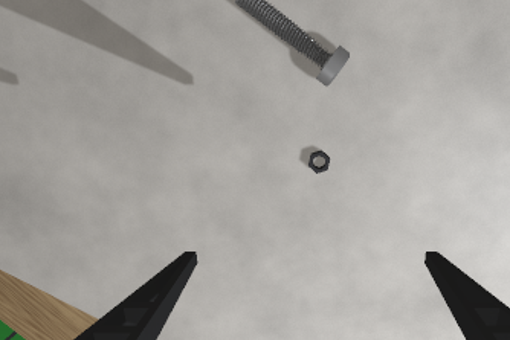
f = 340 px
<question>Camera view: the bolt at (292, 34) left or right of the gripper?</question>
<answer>left</answer>
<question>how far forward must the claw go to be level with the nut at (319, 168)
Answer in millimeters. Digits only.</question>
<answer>110</answer>
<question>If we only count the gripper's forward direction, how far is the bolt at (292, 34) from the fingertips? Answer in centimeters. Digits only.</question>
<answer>10.2</answer>
